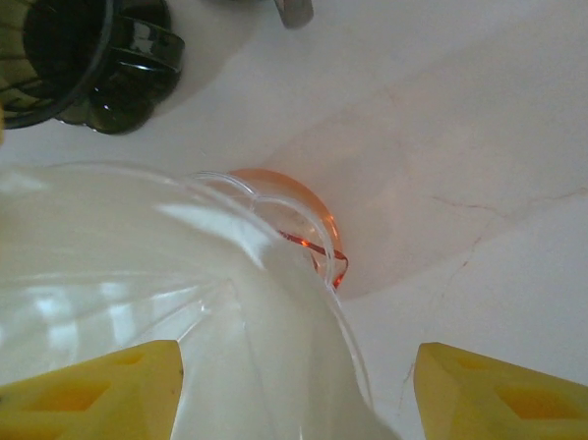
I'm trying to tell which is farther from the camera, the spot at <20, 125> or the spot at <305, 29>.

spot at <305, 29>

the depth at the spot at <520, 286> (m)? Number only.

0.228

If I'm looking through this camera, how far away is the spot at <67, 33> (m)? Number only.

0.225

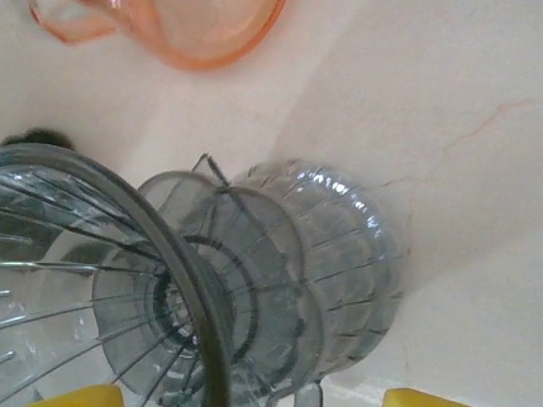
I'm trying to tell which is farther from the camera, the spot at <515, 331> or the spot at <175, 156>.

spot at <175, 156>

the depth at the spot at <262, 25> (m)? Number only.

0.268

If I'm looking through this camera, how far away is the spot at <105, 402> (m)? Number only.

0.079

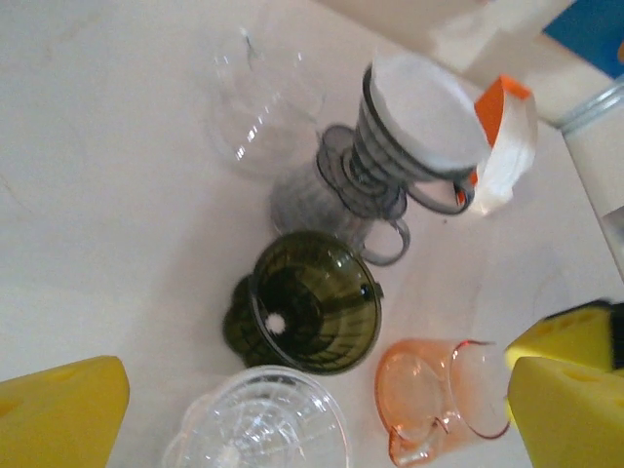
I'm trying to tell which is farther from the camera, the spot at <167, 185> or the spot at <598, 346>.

spot at <167, 185>

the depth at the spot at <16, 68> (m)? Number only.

0.321

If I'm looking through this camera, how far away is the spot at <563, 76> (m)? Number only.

0.778

